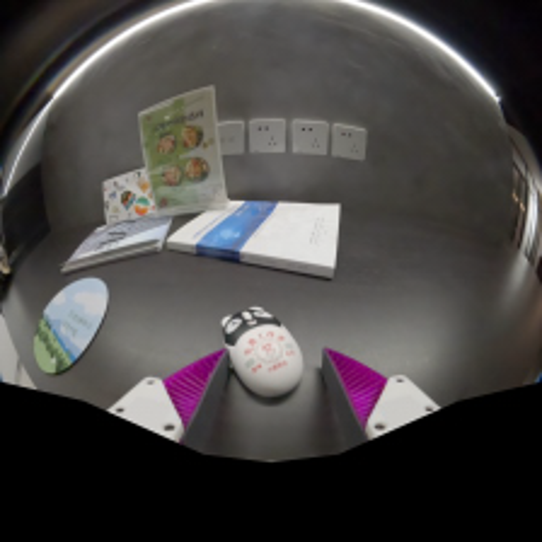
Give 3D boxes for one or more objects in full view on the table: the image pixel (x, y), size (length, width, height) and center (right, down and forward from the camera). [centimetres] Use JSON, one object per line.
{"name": "white panda computer mouse", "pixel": [264, 354], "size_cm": [7.8, 5.1, 4.8], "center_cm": [-0.9, 7.5, 17.2]}

